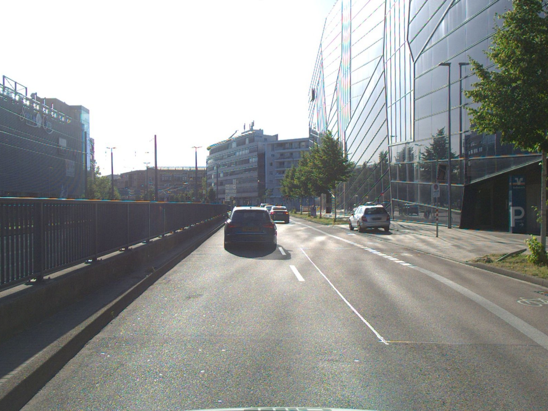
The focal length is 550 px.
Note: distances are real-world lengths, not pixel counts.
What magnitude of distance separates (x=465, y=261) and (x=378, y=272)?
161 inches

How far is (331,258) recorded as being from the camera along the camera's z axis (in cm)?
1568

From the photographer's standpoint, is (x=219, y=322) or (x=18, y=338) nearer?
(x=18, y=338)

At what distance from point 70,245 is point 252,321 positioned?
2.92 m

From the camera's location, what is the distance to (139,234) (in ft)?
42.3

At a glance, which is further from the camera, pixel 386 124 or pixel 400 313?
pixel 386 124

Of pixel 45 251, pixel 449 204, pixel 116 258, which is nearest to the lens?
pixel 45 251

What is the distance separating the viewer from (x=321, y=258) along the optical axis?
51.3ft

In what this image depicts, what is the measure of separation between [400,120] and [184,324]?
122 ft

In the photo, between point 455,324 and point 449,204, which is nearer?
point 455,324

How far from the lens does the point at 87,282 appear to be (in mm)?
8079

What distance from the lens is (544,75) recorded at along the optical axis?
1259 cm

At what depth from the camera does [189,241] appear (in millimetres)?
19357

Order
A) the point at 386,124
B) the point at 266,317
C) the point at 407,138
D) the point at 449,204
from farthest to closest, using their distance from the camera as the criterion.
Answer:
the point at 386,124 → the point at 407,138 → the point at 449,204 → the point at 266,317

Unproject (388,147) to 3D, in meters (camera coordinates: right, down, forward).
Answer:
(9.31, -4.54, 45.43)

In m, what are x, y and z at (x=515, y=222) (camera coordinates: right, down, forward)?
(10.72, 0.70, 24.89)

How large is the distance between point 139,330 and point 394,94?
39.4 m

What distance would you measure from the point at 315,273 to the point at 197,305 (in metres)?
4.68

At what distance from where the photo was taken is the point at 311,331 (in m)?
6.62

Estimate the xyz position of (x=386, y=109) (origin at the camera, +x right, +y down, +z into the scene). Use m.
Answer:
(9.32, -7.56, 46.05)

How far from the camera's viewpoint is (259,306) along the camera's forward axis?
322 inches

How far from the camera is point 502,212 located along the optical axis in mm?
29778

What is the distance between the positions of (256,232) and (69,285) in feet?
36.0
